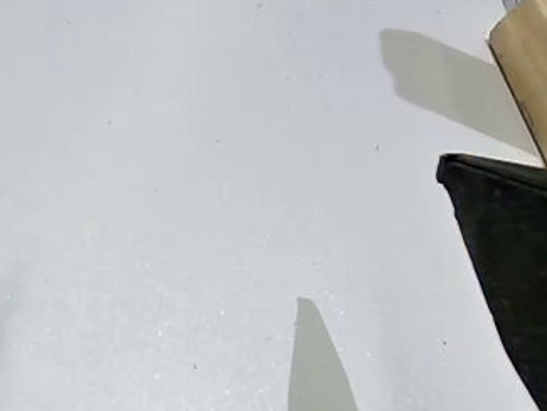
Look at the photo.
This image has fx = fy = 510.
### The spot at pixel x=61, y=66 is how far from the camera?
approximately 6 in

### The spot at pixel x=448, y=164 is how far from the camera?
approximately 4 in

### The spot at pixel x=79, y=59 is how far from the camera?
approximately 7 in

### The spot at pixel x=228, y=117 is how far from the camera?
approximately 7 in

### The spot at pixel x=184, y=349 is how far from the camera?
approximately 5 in

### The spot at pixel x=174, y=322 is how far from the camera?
approximately 5 in

